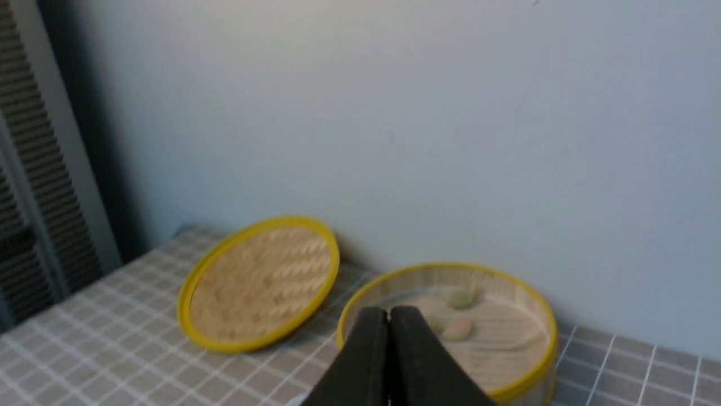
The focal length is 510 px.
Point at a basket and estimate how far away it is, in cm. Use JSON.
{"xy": [451, 267], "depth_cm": 73.2}
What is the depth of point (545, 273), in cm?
68.9
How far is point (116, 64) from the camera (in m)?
1.043
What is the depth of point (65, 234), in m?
1.083
